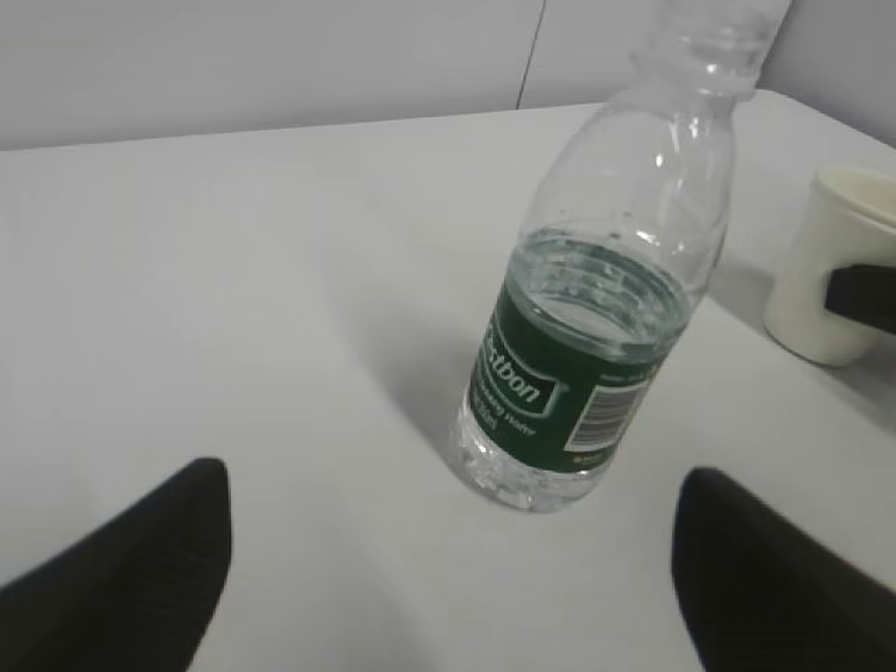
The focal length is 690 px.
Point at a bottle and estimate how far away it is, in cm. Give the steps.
Position in the image: (595, 322)
Edge pixels: (527, 214), (709, 281)
Size in pixels = sqrt((709 - 527)^2 + (281 - 214)^2) = 194 px
Real size: about 5.9 cm
Depth = focal length * real size / size in pixels = 690 * 5.9 / 194 = 21.0 cm
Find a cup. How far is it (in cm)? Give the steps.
Position in the image: (807, 280)
Edge pixels: (812, 360), (881, 175)
Size in pixels = sqrt((881 - 812)^2 + (360 - 175)^2) = 197 px
Real size: about 9.6 cm
Depth = focal length * real size / size in pixels = 690 * 9.6 / 197 = 33.6 cm
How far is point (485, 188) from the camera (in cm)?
45.1
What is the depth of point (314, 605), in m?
0.204
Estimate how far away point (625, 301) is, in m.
0.201
